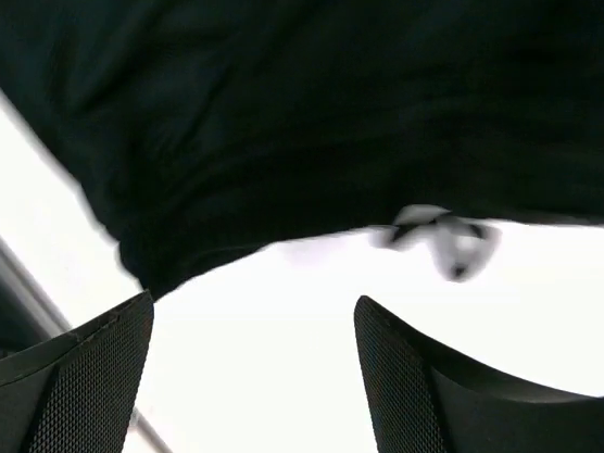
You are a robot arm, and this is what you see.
Input: Should a stitched panorama frame go on the right or left edge to reveal more space on the side of the gripper opposite the drawstring?
Output: left
Input: Suppose a robot drags the drawstring a little to the left. Relative to the image, is that away from the centre or toward the centre?
Output: toward the centre
